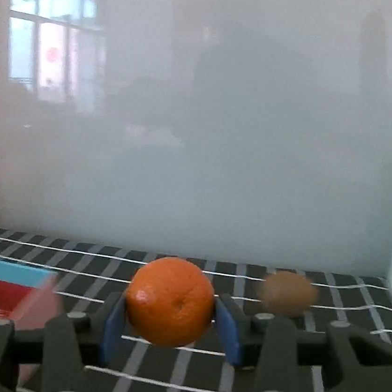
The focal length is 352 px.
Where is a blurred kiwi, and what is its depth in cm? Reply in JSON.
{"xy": [289, 293], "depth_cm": 31.7}
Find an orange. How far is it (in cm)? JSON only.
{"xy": [170, 307], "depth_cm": 12.3}
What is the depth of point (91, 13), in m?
0.418
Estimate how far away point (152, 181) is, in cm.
47.1
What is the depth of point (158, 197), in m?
0.475
